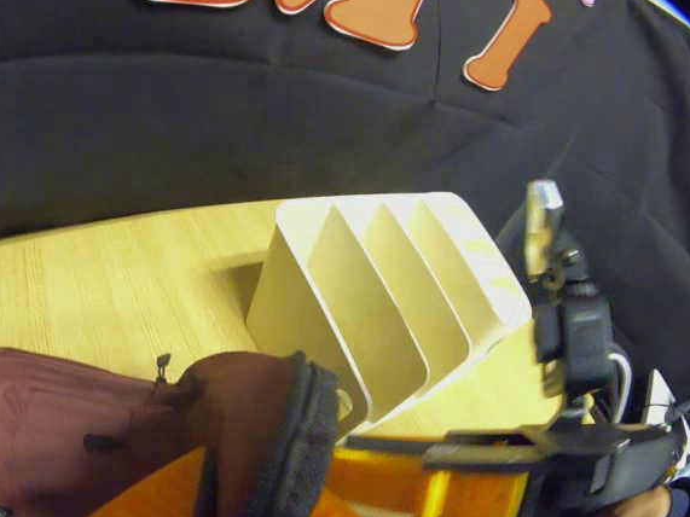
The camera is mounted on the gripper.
| extra camera distance point (278, 195) compared to point (143, 302) | 24.8cm |
| point (112, 87) depth (from camera) | 32.1cm |
| point (184, 240) depth | 55.5cm |
| deeper of point (486, 98) and point (133, 157) | Point (486, 98) |
| point (485, 401) distance to camera | 55.8cm |
